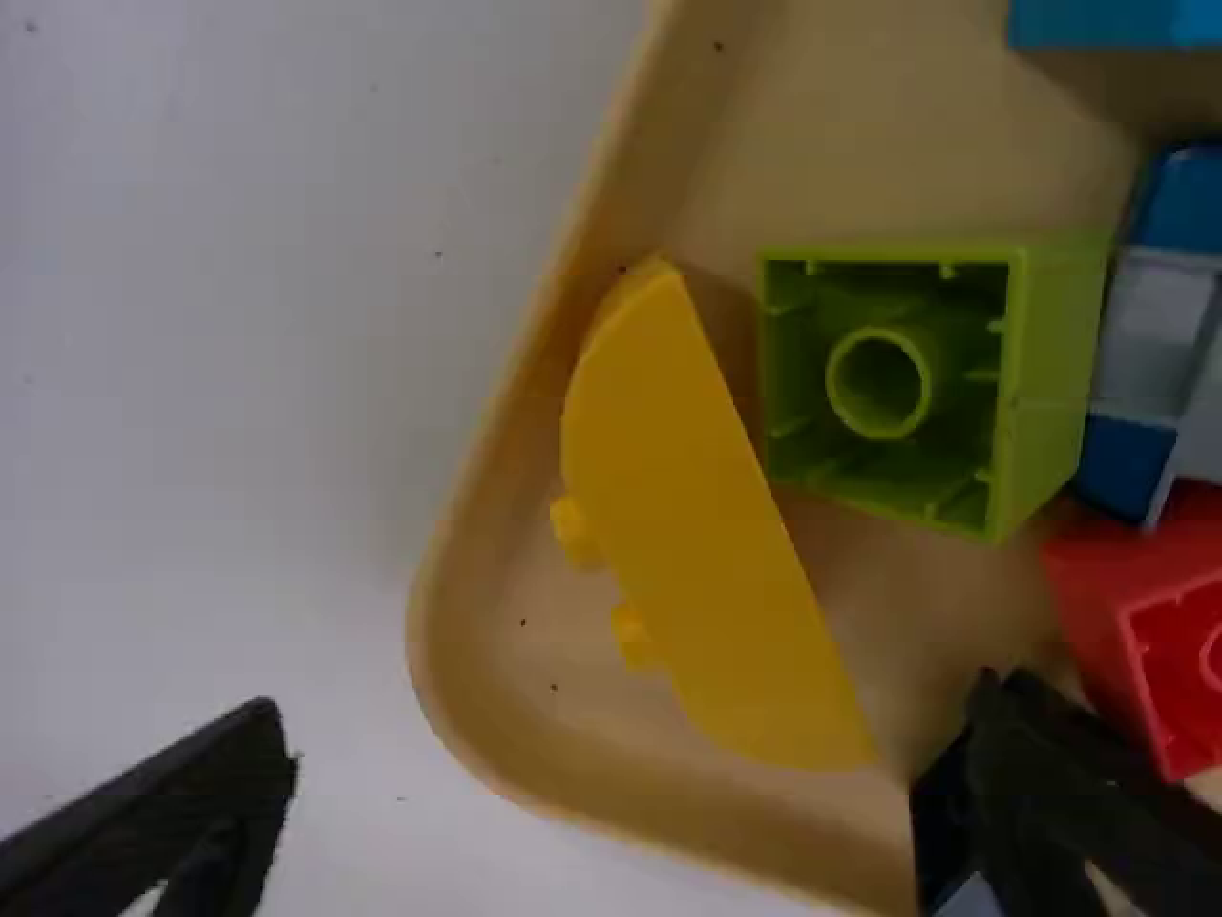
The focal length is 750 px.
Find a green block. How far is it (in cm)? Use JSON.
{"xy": [1041, 383], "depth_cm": 8.1}
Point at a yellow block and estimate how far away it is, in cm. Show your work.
Position in the image: (707, 535)
Edges: (611, 575), (776, 506)
Apparent size = sqrt((776 - 611)^2 + (575 - 506)^2) = 179 px
True size ≈ 2.1 cm
Distance = focal length * true size / apparent size = 750 * 2.1 / 179 = 8.8 cm
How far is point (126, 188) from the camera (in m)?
0.099
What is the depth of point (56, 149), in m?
0.097
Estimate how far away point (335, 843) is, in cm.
13.9
